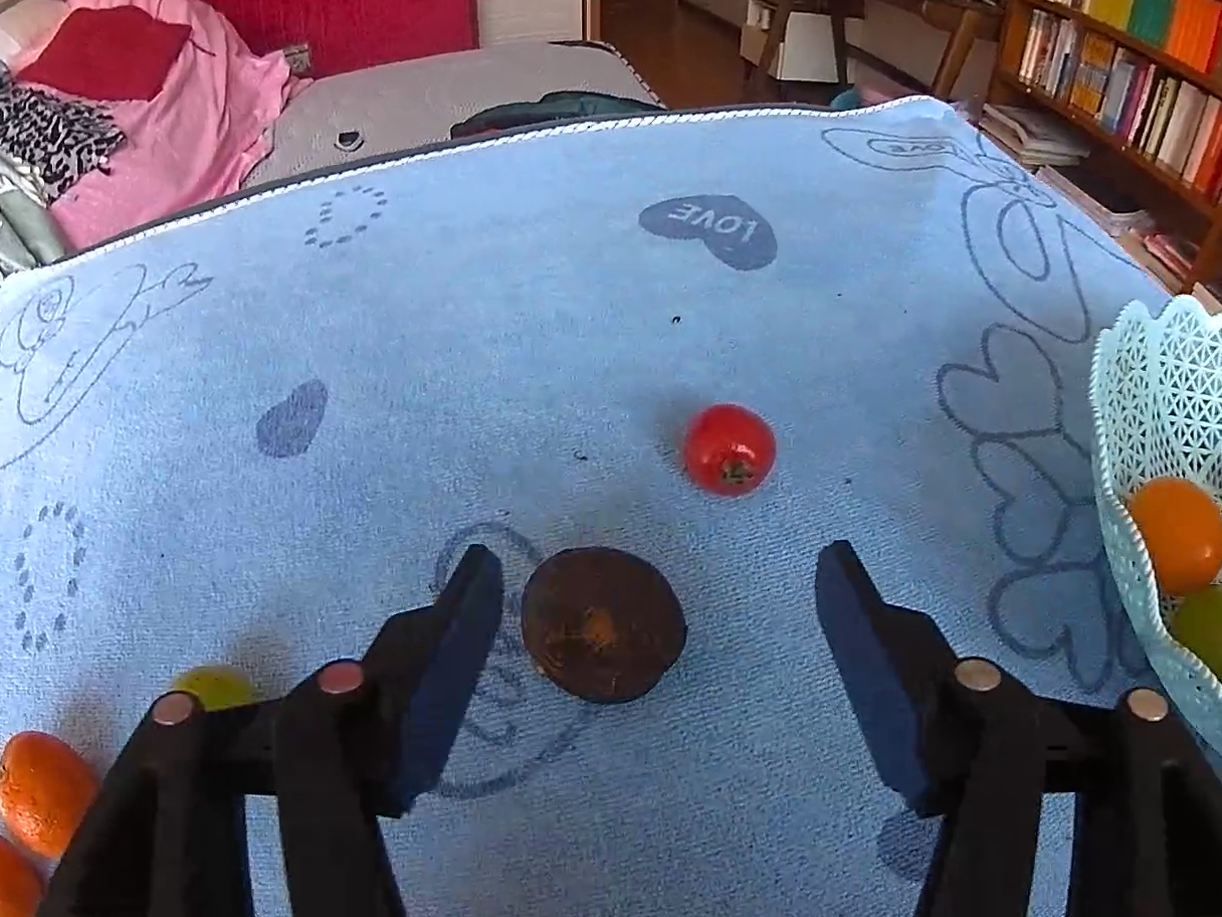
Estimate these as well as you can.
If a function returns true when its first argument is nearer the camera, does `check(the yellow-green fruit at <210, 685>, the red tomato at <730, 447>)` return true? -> Yes
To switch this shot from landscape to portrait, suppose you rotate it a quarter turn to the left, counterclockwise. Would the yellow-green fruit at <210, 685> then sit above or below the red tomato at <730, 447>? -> Below
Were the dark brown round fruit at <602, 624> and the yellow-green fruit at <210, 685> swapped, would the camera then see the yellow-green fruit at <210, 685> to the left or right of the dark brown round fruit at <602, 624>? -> Right
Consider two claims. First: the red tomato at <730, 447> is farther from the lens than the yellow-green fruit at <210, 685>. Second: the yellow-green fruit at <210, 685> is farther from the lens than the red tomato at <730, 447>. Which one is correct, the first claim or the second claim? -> The first claim
